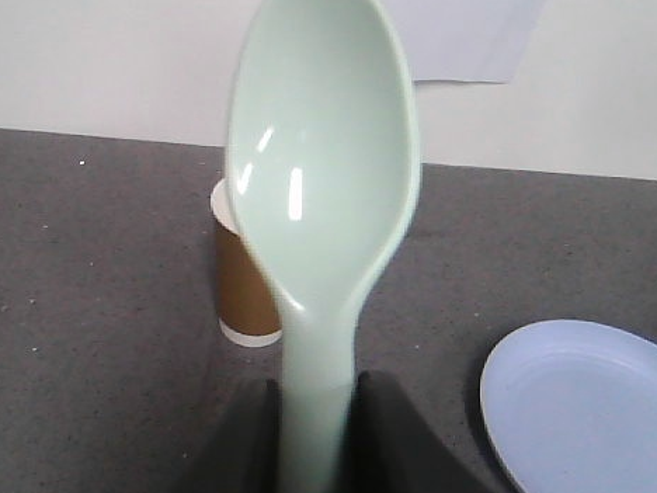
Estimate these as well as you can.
In camera coordinates, point (149, 148) has a depth of 77 cm.
From the viewpoint of this photo, point (110, 486) is 46 cm away.
Point (247, 155) and point (653, 427) differ in depth, and the closer of them is point (247, 155).
Along the camera's viewing axis, point (355, 180) is 13 cm out.
The camera is separated from point (150, 65) by 72 cm.
Along the camera's viewing axis, point (388, 490) is 9 cm out.
